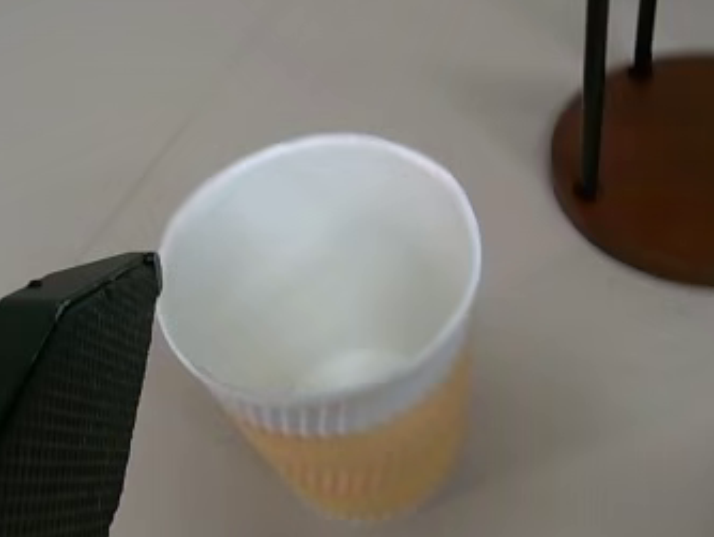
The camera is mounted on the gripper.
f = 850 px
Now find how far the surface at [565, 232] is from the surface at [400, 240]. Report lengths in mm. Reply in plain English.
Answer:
The vector from the surface at [400, 240] to the surface at [565, 232] has a length of 92 mm.
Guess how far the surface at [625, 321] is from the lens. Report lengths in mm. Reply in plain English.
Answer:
The estimated depth of the surface at [625, 321] from the camera is 262 mm.
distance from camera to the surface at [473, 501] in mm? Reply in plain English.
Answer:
Looking through the camera, the surface at [473, 501] is about 235 mm away.
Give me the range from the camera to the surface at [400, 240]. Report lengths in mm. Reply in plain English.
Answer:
The range from the camera to the surface at [400, 240] is 214 mm.
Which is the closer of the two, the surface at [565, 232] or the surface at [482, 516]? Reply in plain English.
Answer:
In the comparison between the surface at [565, 232] and the surface at [482, 516], the closer to the camera is the surface at [482, 516].
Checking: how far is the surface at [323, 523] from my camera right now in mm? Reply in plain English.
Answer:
The z-distance from the camera to the surface at [323, 523] is 231 mm.
